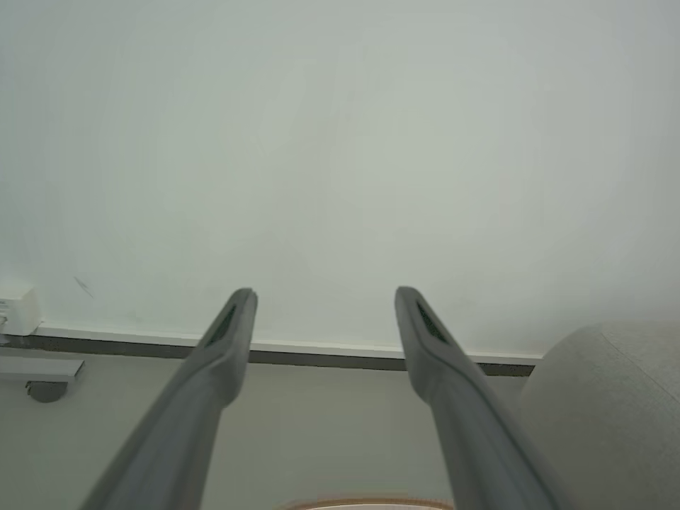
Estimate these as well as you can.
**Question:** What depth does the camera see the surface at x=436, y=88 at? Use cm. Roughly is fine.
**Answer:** 59 centimeters

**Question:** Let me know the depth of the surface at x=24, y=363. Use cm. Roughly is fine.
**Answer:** 58 centimeters

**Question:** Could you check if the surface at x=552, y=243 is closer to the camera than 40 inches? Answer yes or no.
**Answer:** Yes

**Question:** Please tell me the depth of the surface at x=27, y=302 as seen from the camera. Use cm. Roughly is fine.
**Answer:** 63 centimeters

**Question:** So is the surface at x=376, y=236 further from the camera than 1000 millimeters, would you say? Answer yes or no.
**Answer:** No

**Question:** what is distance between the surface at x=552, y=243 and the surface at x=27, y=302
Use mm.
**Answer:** 1081 millimeters

